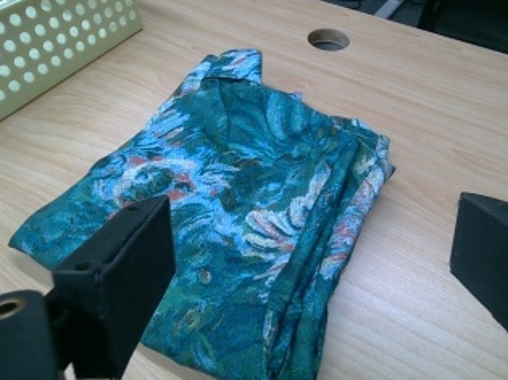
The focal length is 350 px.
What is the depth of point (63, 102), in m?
0.333
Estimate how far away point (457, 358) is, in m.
0.206
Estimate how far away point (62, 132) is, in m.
0.309
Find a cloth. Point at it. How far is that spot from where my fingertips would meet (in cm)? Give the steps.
Where the fingertips would meet: pixel (306, 207), depth: about 11.2 cm
Cloth: pixel (270, 171), depth: about 27.0 cm
Ahead = object depth - fingertip depth = 27.0 - 11.2 = 15.8 cm
Right of the fingertips: about -1.5 cm
Down from the fingertips: about -1.8 cm
Total distance = sqrt(ahead^2 + right^2 + down^2) = sqrt(15.8^2 + (-1.5)^2 + (-1.8)^2) = 16.0 cm
